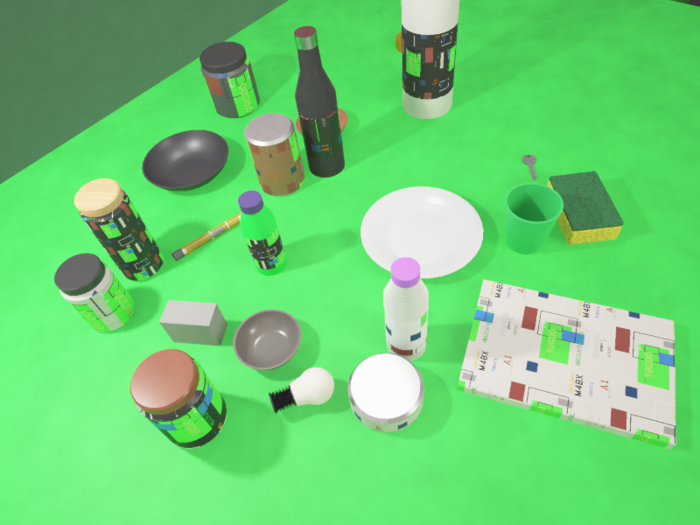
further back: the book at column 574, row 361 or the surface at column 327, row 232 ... The surface at column 327, row 232.
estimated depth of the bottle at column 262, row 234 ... 66.9 cm.
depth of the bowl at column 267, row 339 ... 66.9 cm.
